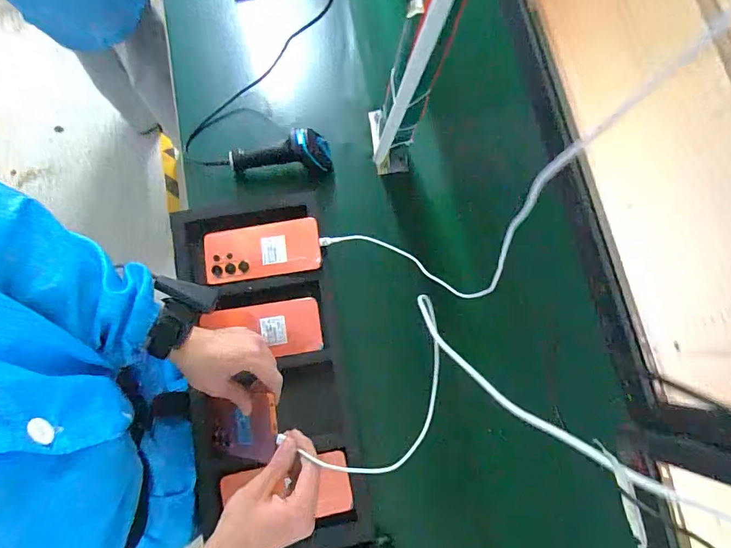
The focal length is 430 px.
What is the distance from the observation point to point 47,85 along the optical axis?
1512mm

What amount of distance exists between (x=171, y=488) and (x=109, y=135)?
1461 mm

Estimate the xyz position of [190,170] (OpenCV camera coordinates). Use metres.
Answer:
(-0.299, -0.176, 0.725)

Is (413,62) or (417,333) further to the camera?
(417,333)

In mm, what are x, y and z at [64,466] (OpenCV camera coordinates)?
(-211, 135, 298)

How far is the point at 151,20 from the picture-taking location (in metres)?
1.027

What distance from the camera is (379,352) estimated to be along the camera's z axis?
632 mm

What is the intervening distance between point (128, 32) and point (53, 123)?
0.717 m

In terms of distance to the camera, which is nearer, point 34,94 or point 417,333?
point 417,333

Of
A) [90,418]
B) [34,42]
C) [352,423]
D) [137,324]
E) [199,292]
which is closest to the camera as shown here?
[90,418]

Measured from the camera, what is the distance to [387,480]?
62.4cm

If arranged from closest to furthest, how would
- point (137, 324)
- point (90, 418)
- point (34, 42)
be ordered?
point (90, 418) < point (137, 324) < point (34, 42)

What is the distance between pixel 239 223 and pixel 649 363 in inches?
21.52

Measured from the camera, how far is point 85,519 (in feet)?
1.063

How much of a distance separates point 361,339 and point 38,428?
408mm

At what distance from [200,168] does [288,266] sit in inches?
9.96

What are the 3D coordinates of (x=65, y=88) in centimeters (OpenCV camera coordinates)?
(-108.3, -66.9, 151.6)

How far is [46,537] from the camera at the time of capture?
0.285m

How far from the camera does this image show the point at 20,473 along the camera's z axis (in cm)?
26.8

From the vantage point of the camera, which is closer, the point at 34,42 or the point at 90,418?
the point at 90,418

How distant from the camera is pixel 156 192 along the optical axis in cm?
161.5

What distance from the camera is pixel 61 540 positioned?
299 millimetres

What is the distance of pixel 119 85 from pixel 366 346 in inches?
44.18
